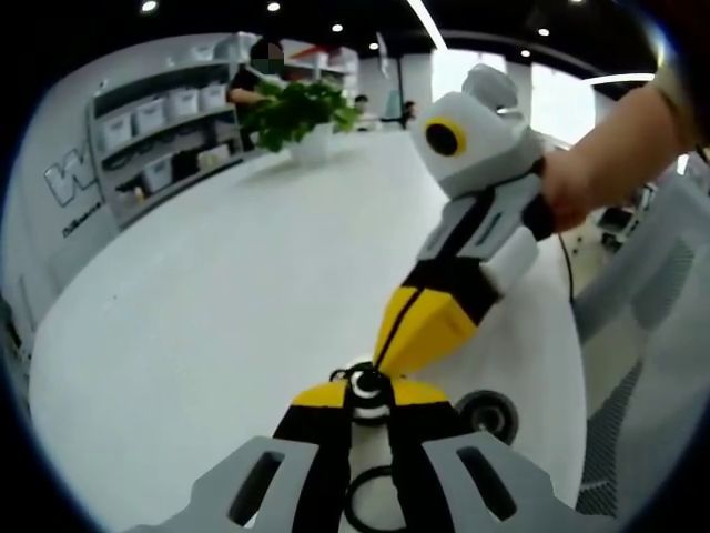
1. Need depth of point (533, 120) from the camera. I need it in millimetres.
About 3007 millimetres.
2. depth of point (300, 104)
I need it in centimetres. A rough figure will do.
About 51 centimetres.
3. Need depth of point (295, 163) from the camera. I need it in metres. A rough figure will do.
About 0.71 metres.
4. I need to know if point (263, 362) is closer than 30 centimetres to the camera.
Yes.
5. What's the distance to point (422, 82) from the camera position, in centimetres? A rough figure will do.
About 351 centimetres.
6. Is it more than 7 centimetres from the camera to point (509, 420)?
Yes.
